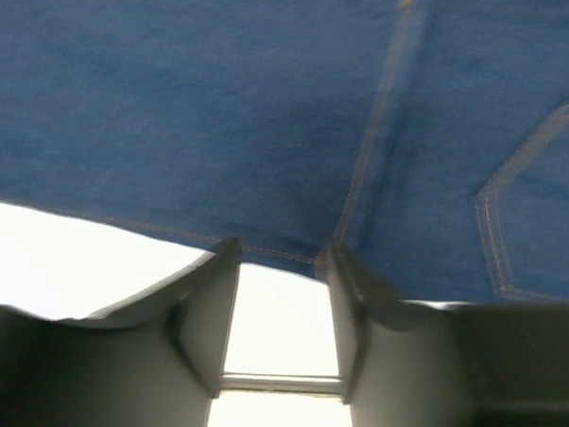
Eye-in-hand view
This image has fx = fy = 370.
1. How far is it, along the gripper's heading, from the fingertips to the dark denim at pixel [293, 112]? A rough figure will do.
11 centimetres
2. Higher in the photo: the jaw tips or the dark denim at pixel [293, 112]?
the dark denim at pixel [293, 112]
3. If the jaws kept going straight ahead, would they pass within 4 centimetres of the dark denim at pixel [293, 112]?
yes
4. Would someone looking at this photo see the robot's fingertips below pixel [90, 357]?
no
